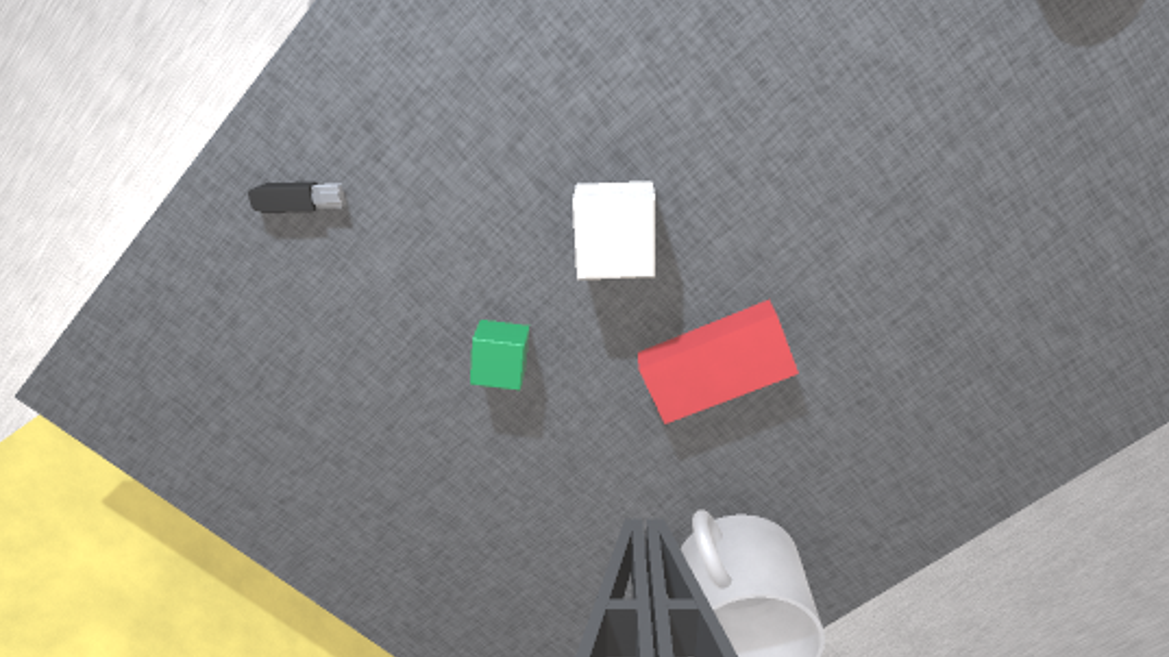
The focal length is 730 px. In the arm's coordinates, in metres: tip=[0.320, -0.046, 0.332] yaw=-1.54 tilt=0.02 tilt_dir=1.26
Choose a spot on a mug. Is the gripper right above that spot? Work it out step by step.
Mug: at (756, 573)
Where the gripper would land: (629, 252)
Error right in the image ≈ 0.082 m
Error up in the image ≈ -0.201 m
Image right, in the arm's axes = (cos(yaw), sin(yaw)) = (cos(-1.54), sin(-1.54)) = (0.031, -1.000)
Image up, in the arm's axes = (-sin(yaw), cos(yaw)) = (1.000, 0.031)
Move = error right × image right + error up × image up = 0.082 × (0.031, -1.000) + (-0.201) × (1.000, 0.031) = (-0.198, -0.088) m
New position = tip + move = (0.320, -0.046) + (-0.198, -0.088) = (0.122, -0.134) m
Length of the move = √((-0.198)² + (-0.088)²) = 0.217 m
Lined up (within 0.02 m)? 0.217 ≥ 0.02, so no
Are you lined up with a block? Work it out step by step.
Block: at (614, 229)
Where the gripper would land: (629, 252)
Error right in the image ≈ -0.008 m
Error up in the image ≈ 0.012 m
Image right, in the arm's axes = (cos(yaw), sin(yaw)) = (cos(-1.54), sin(-1.54)) = (0.031, -1.000)
Image up, in the arm's axes = (-sin(yaw), cos(yaw)) = (1.000, 0.031)
Move = error right × image right + error up × image up = -0.008 × (0.031, -1.000) + 0.012 × (1.000, 0.031) = (0.012, 0.008) m
New position = tip + move = (0.320, -0.046) + (0.012, 0.008) = (0.332, -0.038) m
Length of the move = √(0.012² + 0.008²) = 0.014 m
Lined up (within 0.02 m)? 0.014 < 0.02, so yes
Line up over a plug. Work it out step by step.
Plug: at (294, 196)
Where the gripper would land: (629, 252)
Error right in the image ≈ -0.183 m
Error up in the image ≈ 0.023 m
Image right, in the arm's axes = (cos(yaw), sin(yaw)) = (cos(-1.54), sin(-1.54)) = (0.031, -1.000)
Image up, in the arm's axes = (-sin(yaw), cos(yaw)) = (1.000, 0.031)
Move = error right × image right + error up × image up = -0.183 × (0.031, -1.000) + 0.023 × (1.000, 0.031) = (0.017, 0.184) m
New position = tip + move = (0.320, -0.046) + (0.017, 0.184) = (0.337, 0.138) m
Length of the move = √(0.017² + 0.184²) = 0.185 m
Lined up before the move (within 0.02 m)? 0.185 ≥ 0.02, so no
